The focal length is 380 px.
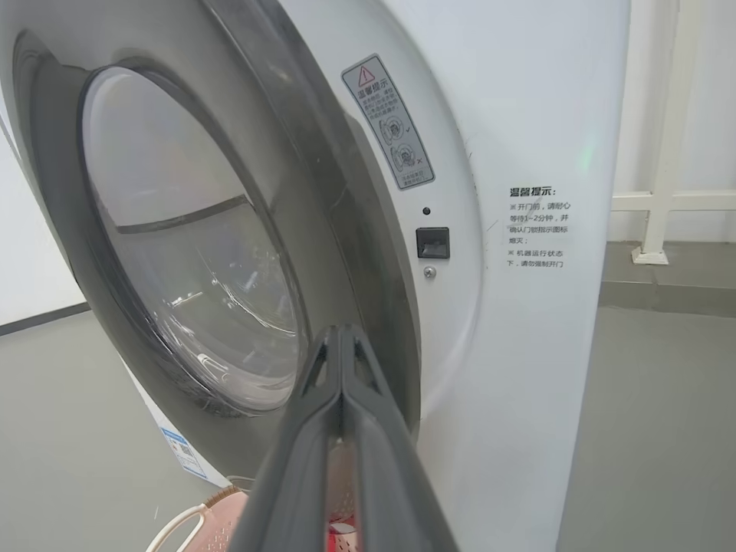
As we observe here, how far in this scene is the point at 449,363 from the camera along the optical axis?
284mm

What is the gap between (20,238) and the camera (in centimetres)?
141.4

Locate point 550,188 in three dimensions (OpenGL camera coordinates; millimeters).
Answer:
(93, 44, -206)

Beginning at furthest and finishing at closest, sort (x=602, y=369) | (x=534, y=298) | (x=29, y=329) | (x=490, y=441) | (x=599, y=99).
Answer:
(x=29, y=329) → (x=602, y=369) → (x=490, y=441) → (x=534, y=298) → (x=599, y=99)

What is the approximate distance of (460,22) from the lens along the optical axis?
19.3 centimetres

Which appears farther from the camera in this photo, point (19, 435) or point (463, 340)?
point (19, 435)

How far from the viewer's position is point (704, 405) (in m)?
0.67

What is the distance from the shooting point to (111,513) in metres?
0.60

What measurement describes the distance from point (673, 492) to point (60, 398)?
1.39m

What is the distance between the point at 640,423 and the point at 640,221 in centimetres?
60.5

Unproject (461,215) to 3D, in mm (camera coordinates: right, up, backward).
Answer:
(57, 38, -245)

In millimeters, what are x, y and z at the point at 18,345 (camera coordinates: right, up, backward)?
(-1434, -279, -1365)

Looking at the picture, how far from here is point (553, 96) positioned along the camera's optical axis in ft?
0.62

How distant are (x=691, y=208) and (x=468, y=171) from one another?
1020mm

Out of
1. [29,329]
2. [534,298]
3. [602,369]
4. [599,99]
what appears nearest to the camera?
[599,99]

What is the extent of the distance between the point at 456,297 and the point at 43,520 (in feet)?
2.85

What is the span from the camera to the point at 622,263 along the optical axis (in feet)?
3.37

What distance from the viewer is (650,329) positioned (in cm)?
87.8

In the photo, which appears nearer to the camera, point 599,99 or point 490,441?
point 599,99

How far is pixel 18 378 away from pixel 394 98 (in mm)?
1559

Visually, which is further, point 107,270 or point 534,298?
point 107,270

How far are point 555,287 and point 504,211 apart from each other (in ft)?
0.17

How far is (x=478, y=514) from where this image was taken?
0.33m
